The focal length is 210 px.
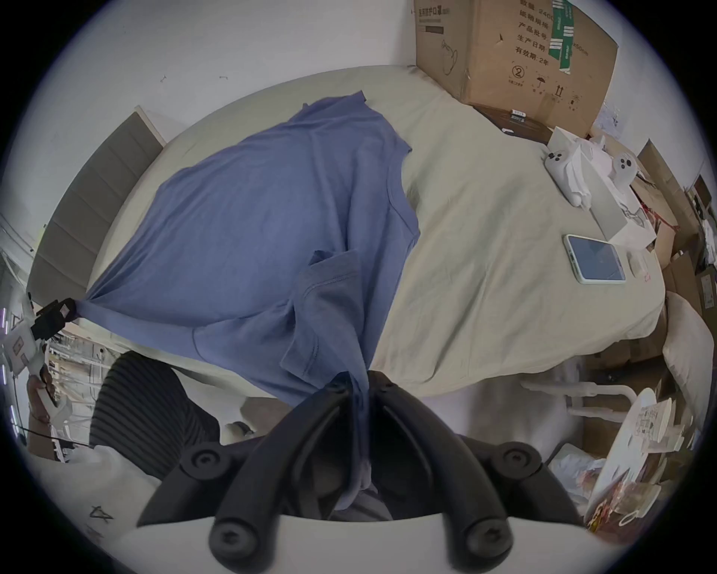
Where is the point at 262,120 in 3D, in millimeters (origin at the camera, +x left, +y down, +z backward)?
(266, -461, -427)

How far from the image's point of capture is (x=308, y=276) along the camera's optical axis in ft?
0.559

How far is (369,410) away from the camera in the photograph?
0.084m

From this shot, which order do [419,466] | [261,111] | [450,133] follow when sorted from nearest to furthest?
[419,466] → [450,133] → [261,111]

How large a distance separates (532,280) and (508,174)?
0.621 ft

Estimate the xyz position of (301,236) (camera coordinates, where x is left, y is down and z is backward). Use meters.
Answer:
(0.064, -0.058, -0.231)

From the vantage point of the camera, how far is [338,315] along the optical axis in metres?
0.155

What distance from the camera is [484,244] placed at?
0.213m

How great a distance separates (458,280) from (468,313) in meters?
0.036

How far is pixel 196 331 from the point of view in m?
0.195

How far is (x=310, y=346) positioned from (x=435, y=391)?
131 mm

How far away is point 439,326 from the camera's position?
190mm

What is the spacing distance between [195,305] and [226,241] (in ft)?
0.314

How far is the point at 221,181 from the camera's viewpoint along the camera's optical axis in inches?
12.15

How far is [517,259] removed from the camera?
7.94 inches

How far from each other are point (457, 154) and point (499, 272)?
0.214m

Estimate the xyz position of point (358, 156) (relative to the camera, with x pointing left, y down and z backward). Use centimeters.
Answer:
(0.0, -19.0, -26.9)

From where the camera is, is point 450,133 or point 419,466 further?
point 450,133

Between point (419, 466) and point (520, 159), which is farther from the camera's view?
point (520, 159)

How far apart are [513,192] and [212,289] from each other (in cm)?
43.6

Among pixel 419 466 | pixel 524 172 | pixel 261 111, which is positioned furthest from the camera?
pixel 261 111

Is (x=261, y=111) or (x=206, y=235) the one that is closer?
(x=206, y=235)

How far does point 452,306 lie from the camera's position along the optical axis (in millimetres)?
194
